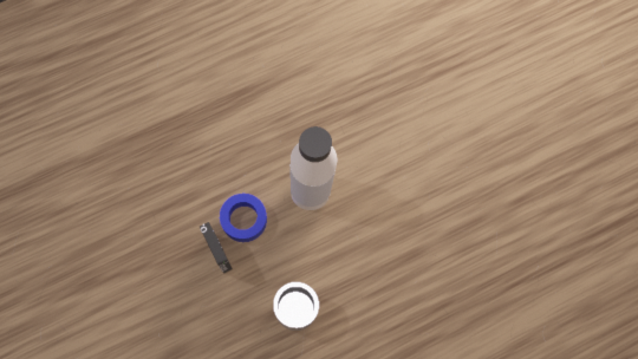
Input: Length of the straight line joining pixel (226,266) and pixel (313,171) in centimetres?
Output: Roughly 14.5 cm
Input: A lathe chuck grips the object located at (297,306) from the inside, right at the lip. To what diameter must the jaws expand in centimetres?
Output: Roughly 3.8 cm
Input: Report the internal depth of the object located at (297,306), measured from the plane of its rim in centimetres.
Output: Roughly 4.6 cm
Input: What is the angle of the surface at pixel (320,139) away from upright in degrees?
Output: Roughly 90 degrees
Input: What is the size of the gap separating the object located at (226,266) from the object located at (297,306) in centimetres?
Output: Roughly 6.0 cm
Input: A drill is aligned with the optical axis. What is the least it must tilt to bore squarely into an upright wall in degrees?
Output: Roughly 71 degrees
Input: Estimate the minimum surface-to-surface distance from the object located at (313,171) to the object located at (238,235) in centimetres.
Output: Roughly 3.4 cm
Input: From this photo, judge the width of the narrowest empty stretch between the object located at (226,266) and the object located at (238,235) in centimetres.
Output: Roughly 1.0 cm
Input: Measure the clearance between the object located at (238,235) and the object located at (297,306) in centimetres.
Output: Roughly 6.8 cm
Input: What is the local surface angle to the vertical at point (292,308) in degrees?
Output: Roughly 90 degrees
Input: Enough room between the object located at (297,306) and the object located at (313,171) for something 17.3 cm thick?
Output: No
